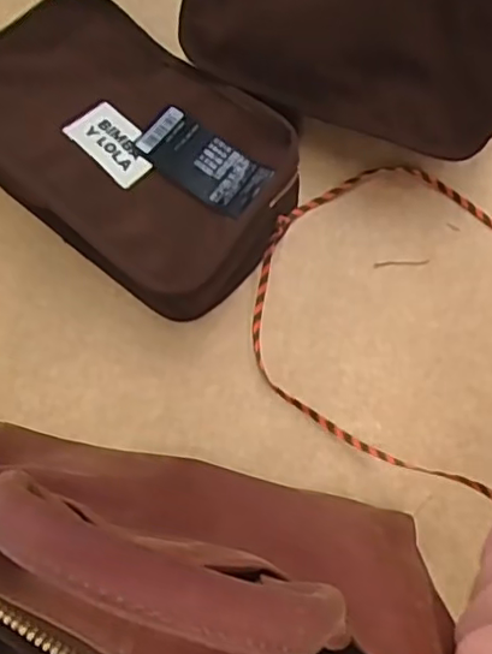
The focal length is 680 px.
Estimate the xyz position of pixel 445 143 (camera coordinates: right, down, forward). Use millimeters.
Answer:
(112, -103, 387)

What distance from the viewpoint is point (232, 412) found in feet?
1.31

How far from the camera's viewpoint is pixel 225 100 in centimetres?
40.1

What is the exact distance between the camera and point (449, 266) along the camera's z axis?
0.42 metres

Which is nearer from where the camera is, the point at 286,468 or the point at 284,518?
the point at 284,518

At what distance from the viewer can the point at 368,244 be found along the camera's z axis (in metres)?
0.42

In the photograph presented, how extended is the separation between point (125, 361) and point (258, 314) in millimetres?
84

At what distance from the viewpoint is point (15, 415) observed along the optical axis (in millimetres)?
400

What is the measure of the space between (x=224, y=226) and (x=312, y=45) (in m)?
0.11

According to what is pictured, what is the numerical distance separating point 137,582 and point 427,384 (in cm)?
28.8

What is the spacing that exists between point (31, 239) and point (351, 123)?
20.7 centimetres

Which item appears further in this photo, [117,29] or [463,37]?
[117,29]

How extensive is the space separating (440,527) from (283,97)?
26.1 centimetres

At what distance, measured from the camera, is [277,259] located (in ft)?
1.40

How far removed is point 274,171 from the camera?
38.2 cm

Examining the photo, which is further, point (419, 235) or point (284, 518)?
point (419, 235)

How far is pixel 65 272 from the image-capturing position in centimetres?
42.2

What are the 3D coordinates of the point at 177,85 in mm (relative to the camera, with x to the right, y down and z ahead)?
(-41, -143, 411)

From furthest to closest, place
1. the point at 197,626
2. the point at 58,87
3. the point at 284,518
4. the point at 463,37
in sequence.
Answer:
the point at 58,87 → the point at 463,37 → the point at 284,518 → the point at 197,626

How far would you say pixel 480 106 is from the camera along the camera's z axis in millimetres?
379

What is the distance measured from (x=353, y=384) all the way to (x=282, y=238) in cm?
10.1

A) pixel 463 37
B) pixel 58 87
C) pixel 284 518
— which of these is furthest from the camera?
pixel 58 87

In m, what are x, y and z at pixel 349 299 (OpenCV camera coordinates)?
(0.063, -0.016, 0.419)
